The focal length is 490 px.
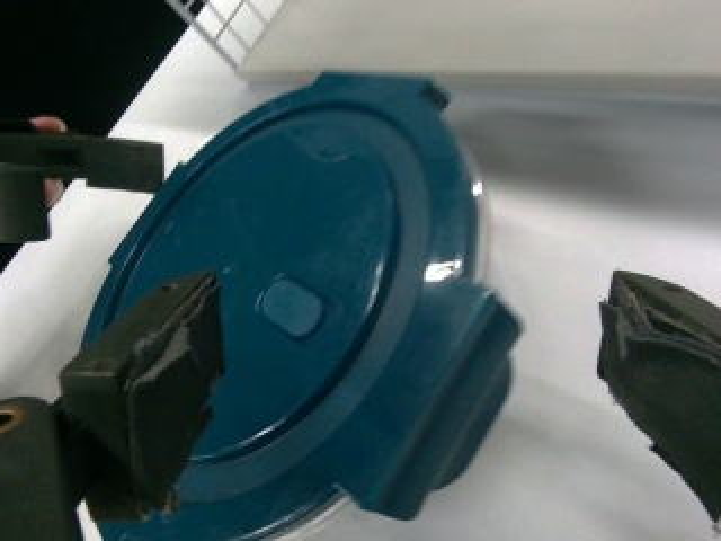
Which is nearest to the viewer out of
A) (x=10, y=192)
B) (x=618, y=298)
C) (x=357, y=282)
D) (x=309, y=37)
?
(x=618, y=298)

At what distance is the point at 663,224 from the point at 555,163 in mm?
47

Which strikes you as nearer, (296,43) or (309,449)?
(309,449)

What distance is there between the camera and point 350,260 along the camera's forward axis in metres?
0.122

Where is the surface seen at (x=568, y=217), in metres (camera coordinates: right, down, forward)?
(0.075, -0.019, 0.174)

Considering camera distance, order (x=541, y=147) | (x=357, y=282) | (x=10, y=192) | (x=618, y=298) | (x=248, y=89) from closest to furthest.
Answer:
(x=618, y=298)
(x=357, y=282)
(x=10, y=192)
(x=541, y=147)
(x=248, y=89)

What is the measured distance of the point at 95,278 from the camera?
336 millimetres

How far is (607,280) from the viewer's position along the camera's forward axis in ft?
0.515

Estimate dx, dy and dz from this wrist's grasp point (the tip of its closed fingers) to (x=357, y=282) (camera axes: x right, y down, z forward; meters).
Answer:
(-0.011, -0.003, 0.005)

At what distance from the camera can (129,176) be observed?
22.7cm

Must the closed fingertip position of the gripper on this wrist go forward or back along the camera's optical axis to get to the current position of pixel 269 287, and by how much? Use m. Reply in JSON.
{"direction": "forward", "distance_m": 0.020}

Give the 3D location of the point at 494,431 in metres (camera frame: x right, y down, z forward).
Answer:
(0.043, 0.051, 0.155)

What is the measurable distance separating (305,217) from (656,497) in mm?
119

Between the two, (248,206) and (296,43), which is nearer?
(248,206)

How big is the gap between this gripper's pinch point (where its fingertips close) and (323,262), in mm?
27

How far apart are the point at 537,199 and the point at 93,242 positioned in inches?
12.52

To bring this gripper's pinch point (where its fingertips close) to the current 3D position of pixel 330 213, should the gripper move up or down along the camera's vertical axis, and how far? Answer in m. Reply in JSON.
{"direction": "up", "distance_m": 0.022}

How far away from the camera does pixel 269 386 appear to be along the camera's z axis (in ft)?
0.386

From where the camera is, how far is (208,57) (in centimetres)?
40.6

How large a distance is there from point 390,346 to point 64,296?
0.324 metres

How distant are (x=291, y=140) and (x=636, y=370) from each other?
0.121 metres

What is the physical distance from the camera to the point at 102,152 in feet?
0.730

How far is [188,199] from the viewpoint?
0.180 m

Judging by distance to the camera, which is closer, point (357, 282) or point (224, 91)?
point (357, 282)

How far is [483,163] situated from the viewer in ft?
0.678

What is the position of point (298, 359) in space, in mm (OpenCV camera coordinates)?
(-15, 21, 116)
